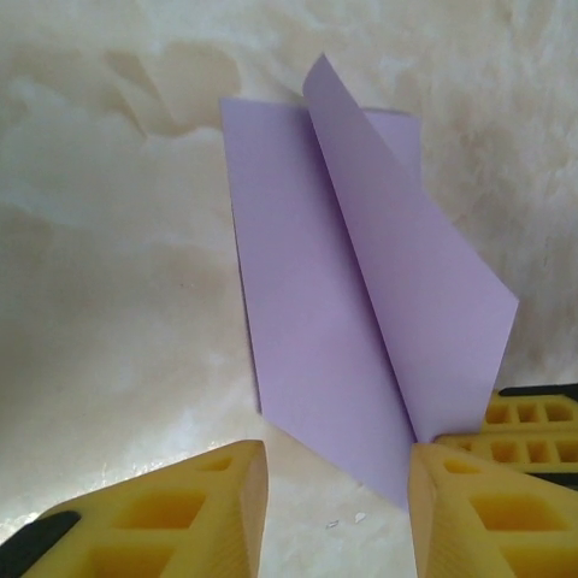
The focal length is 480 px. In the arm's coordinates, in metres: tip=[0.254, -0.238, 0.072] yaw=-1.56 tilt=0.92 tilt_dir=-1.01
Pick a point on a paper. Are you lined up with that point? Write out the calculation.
Paper: pixel (381, 319)
Going straight down, the gripper lands at: (181, 409)
Offset right in the picture ≈ 0.074 m
Offset up in the picture ≈ 0.023 m
Picture right, in the arm's axes = (cos(yaw), sin(yaw)) = (cos(-1.56), sin(-1.56)) = (0.011, -1.000)
Picture up, in the arm's axes = (-sin(yaw), cos(yaw)) = (1.000, 0.011)
Move = offset right * picture right + offset up * picture up = 0.074 * (0.011, -1.000) + 0.023 * (1.000, 0.011) = (0.024, -0.074) m
Goal = tip + move = (0.254, -0.238) + (0.024, -0.074) = (0.278, -0.312) m
Distance to move = sqrt(0.024^2 + (-0.074)^2) = 0.078 m
Lined up (within 0.02 m)? 0.078 >= 0.02, so no
